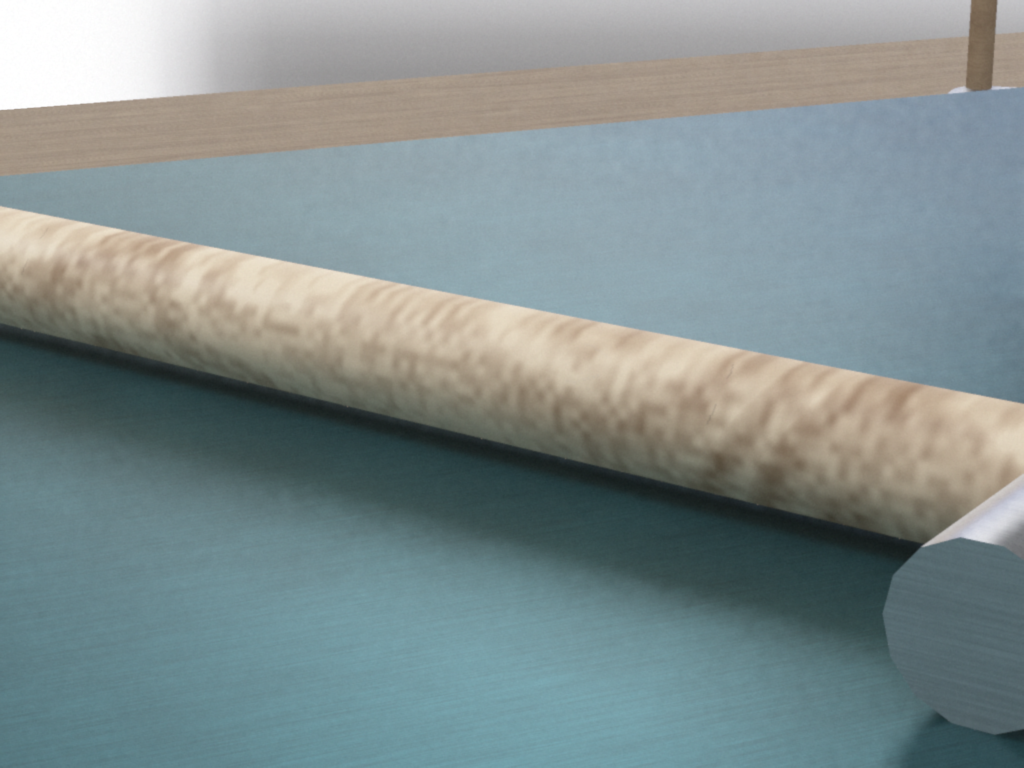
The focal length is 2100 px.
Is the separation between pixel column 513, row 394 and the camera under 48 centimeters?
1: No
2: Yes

2

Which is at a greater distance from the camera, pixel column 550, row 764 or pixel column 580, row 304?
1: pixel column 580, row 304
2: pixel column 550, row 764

1

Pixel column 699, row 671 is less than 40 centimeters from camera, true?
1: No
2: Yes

2

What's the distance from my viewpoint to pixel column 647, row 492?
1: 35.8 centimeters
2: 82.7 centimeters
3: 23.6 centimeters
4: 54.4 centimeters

1

